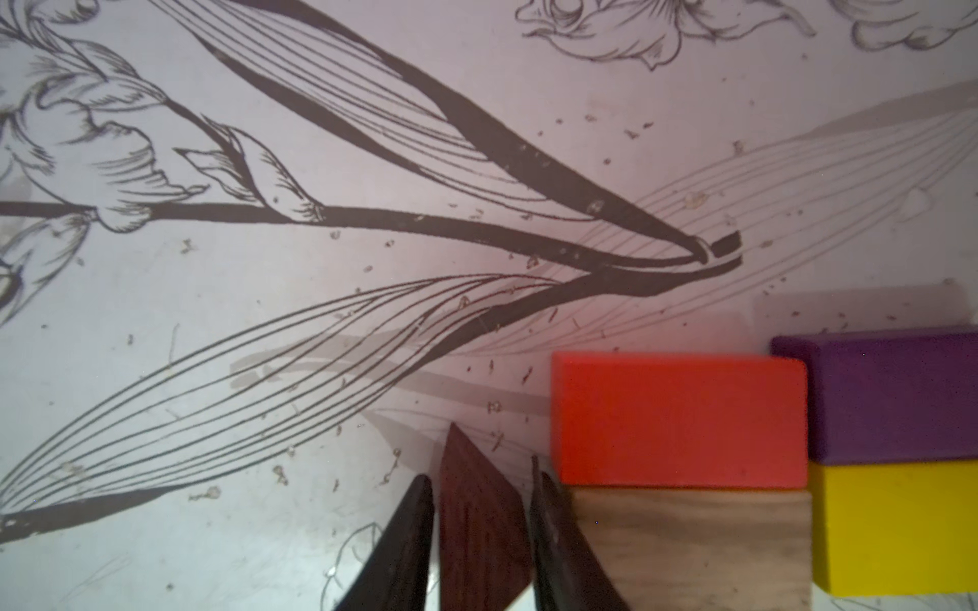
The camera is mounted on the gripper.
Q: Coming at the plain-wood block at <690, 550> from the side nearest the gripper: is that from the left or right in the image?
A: left
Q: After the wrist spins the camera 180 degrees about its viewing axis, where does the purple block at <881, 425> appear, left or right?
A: left
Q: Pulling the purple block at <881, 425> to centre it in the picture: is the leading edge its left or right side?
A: left
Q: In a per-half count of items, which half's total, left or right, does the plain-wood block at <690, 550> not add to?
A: left
